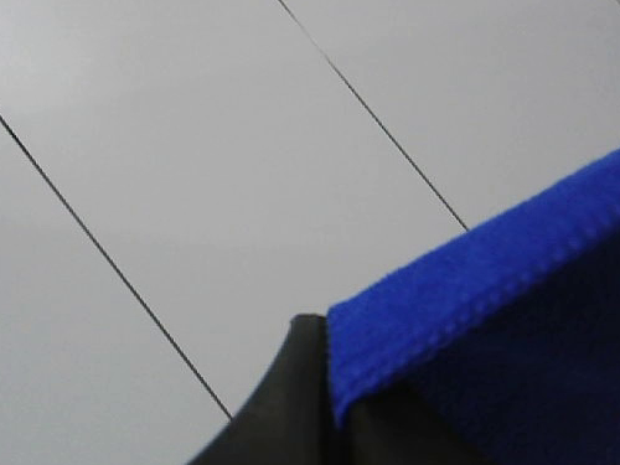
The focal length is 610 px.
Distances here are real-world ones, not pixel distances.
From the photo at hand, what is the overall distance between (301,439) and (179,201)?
77.7cm

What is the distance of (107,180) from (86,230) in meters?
0.071

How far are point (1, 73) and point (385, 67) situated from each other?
52.5 centimetres

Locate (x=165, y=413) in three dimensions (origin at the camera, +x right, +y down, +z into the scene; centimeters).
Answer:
(-18.1, 22.7, 79.5)

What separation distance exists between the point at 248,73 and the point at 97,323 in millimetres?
390

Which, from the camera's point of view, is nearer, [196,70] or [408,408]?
[408,408]

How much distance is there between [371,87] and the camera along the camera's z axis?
0.881 metres

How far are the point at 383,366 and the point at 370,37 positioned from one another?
853 mm

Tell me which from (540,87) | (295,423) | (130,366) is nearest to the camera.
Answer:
(295,423)

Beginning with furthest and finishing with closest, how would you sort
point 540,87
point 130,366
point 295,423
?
point 540,87 > point 130,366 > point 295,423

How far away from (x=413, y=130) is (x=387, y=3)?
0.642 feet

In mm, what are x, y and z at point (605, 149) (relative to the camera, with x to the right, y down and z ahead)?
(437, -123, 894)

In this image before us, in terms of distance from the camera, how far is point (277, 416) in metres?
0.083

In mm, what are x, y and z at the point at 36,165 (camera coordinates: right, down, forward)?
(-364, -90, 828)

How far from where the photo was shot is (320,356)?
100mm

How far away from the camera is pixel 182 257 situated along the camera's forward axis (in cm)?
82.3

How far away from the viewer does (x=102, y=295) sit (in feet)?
2.643

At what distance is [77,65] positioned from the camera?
83.4 cm

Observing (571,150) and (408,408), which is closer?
(408,408)

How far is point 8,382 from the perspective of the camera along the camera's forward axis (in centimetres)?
78.5

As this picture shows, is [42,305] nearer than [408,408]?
No

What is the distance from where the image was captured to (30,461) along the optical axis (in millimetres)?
777

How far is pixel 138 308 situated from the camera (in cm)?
80.9
